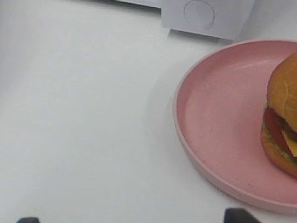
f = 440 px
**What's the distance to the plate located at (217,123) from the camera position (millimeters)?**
444mm

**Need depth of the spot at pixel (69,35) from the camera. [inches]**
22in

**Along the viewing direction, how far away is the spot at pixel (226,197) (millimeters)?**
395mm

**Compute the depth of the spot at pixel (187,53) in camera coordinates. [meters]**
0.53m

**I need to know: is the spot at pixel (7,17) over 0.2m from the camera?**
yes

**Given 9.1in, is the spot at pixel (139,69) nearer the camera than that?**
no

